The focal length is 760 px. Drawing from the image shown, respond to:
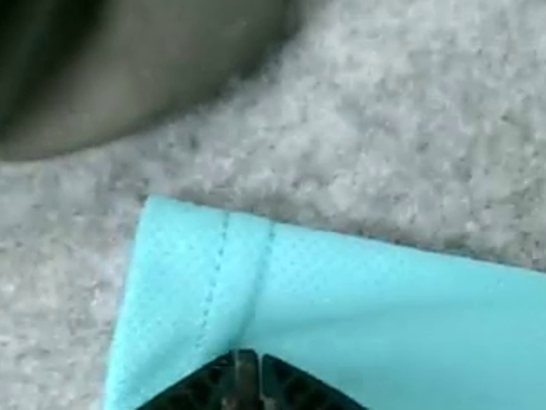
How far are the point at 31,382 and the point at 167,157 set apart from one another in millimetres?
43

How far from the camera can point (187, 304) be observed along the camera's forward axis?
0.368 feet

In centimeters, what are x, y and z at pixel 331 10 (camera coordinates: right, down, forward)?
(0.9, -2.8, 11.2)

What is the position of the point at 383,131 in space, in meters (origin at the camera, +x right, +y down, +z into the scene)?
(0.017, -0.011, 0.116)

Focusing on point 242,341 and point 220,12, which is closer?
point 220,12

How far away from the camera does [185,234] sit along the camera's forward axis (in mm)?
110

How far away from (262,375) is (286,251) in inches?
0.81

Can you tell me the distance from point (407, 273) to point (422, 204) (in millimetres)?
12

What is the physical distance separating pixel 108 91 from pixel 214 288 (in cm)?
3.3

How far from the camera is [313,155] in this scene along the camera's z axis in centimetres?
11.7

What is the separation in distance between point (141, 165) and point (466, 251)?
0.05 metres

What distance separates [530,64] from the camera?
0.11 metres

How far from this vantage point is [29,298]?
0.12m

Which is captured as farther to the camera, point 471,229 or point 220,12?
point 471,229

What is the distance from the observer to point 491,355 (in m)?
0.12

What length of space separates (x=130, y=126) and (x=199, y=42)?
1.5 centimetres

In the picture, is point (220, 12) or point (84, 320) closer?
point (220, 12)

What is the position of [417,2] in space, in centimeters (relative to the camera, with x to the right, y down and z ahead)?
(2.1, -2.9, 11.2)

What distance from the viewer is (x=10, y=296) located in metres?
0.12

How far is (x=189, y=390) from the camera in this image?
11.0cm

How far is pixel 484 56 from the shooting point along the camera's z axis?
114 mm
